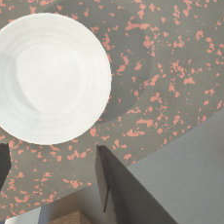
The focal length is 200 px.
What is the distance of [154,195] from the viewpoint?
1.295 meters

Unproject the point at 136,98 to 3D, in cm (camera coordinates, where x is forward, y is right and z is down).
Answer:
(25.5, 3.2, -1.7)

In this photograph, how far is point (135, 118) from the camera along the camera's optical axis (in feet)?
0.862

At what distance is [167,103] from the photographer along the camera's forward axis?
0.869ft

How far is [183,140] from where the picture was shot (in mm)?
1201

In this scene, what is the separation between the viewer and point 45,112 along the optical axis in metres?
0.235

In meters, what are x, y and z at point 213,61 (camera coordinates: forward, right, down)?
(0.261, 0.150, -0.071)

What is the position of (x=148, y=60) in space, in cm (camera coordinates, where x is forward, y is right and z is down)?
(24.4, 4.7, -6.3)

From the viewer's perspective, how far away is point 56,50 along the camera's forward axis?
21.7cm

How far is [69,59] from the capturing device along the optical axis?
22.3cm

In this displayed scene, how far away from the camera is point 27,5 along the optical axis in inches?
7.78

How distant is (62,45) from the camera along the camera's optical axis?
215mm
